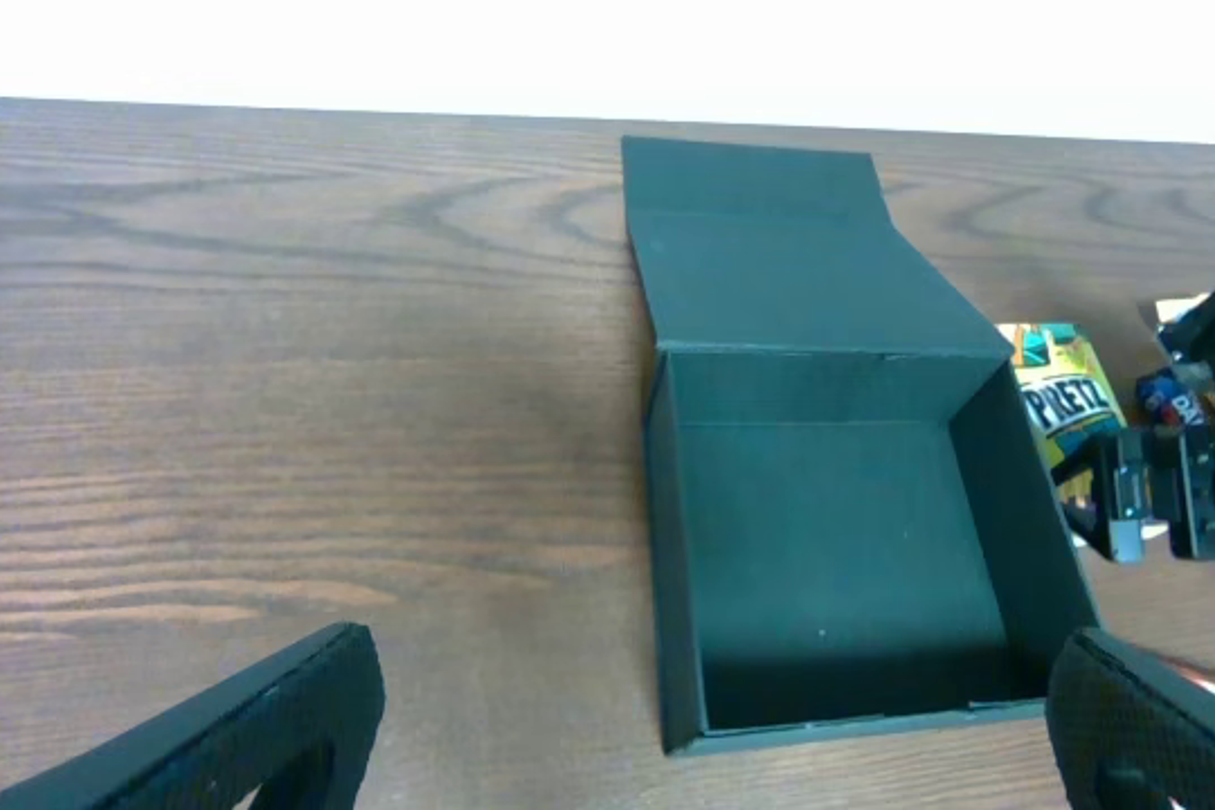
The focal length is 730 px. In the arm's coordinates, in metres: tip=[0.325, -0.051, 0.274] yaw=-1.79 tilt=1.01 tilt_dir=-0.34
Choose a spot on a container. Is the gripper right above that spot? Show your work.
Container: at (664, 565)
Where the gripper would land: (583, 795)
Gap right in the picture ~ 0.029 m
Gap up in the picture ~ 0.101 m
Picture right, in the arm's axes = (cos(yaw), sin(yaw)) = (cos(-1.79), sin(-1.79)) = (-0.217, -0.976)
Picture up, in the arm's axes = (-sin(yaw), cos(yaw)) = (0.976, -0.217)
Move = gap right * picture right + gap up * picture up = 0.029 * (-0.217, -0.976) + 0.101 * (0.976, -0.217) = (0.092, -0.050) m
Target = tip + move = (0.325, -0.051) + (0.092, -0.050) = (0.417, -0.101) m
Length of the move = sqrt(0.092**2 + (-0.050)**2) = 0.105 m
Lined up (within 0.02 m)? 0.105 >= 0.02, so no
